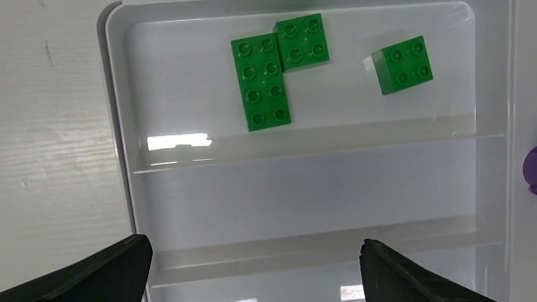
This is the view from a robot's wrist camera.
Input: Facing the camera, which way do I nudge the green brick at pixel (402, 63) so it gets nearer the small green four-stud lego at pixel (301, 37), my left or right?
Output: right
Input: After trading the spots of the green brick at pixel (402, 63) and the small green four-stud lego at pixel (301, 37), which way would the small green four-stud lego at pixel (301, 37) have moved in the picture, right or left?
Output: right
